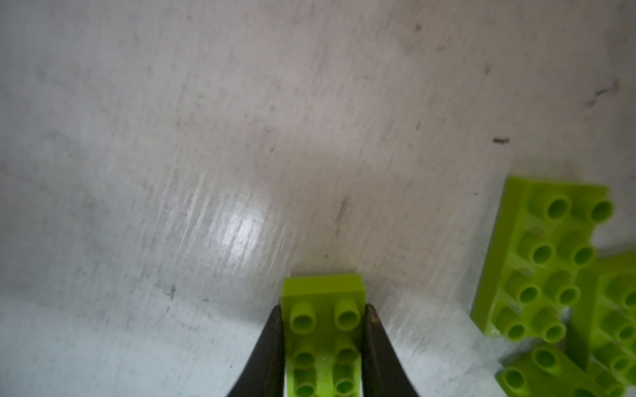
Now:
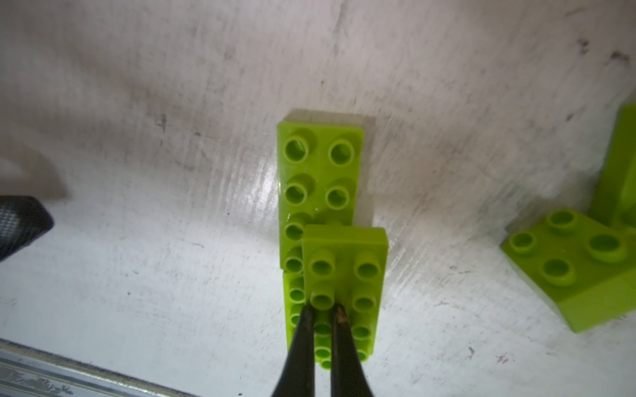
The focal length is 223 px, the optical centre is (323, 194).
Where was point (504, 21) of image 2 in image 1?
[479, 208]
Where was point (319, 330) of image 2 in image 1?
moved
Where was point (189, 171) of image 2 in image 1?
[194, 331]
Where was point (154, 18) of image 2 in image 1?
[173, 212]
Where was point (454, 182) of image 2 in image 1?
[448, 327]
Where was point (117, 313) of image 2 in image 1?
out of view
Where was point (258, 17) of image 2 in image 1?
[269, 210]
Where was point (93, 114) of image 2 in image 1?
[100, 289]
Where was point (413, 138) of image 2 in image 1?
[409, 294]
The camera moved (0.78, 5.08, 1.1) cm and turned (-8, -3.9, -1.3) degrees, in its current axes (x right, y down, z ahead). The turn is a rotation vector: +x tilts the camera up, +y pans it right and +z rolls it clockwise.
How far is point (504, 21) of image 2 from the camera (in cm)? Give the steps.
Match in image 1: (479, 208)
Lens distortion: small, but non-square pixels can throw off triangulation
Estimated depth: about 7.8 cm
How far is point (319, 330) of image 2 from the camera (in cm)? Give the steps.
Match in image 1: it moved, so can't triangulate
Estimated depth: about 9.9 cm
